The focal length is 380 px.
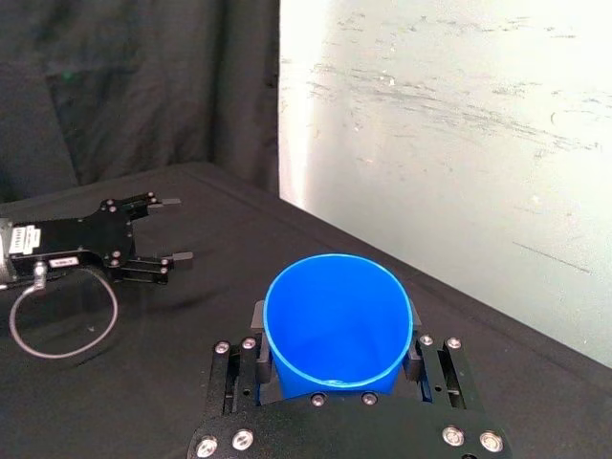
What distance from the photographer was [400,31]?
0.70m

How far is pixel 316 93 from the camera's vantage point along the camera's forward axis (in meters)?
0.92

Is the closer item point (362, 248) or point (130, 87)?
point (362, 248)

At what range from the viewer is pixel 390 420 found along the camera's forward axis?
4.58 inches

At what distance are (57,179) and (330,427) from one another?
76.9 cm

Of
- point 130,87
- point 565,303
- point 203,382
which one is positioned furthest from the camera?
point 130,87

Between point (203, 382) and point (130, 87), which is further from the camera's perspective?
point (130, 87)

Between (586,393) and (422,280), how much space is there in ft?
0.65

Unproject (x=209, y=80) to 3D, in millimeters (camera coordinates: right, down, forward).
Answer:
(-211, -328, 793)

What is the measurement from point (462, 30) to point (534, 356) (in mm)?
516

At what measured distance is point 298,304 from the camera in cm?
18.6

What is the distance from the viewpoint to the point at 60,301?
1.422 feet

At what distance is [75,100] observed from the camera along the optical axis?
0.66m

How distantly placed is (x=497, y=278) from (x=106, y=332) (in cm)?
65.6

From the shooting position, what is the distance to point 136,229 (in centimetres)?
58.3

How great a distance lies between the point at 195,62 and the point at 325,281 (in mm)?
720

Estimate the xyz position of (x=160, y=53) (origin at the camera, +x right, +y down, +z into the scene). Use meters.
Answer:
(-0.285, -0.348, 0.712)

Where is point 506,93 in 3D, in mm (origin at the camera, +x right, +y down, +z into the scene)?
(313, -227, 594)

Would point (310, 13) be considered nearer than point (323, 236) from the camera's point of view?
No

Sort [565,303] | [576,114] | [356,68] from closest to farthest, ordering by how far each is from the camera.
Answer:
[576,114] → [565,303] → [356,68]

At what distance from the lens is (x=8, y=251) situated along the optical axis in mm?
315

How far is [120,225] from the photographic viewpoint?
0.36 meters

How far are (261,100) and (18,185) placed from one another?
0.51 metres
